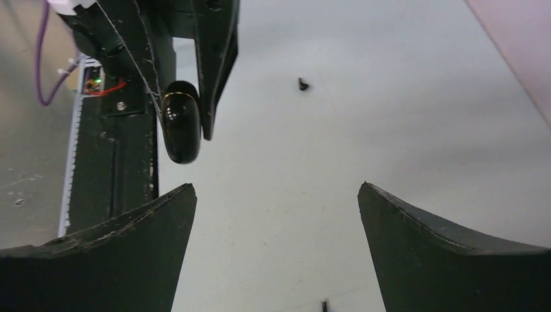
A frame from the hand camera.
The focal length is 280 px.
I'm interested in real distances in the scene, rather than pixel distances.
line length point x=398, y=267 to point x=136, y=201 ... 40 cm.
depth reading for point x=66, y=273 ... 6 cm.
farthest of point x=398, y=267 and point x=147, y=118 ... Point x=147, y=118.
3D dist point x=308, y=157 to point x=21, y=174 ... 44 cm.
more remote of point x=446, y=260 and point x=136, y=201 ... Point x=136, y=201.
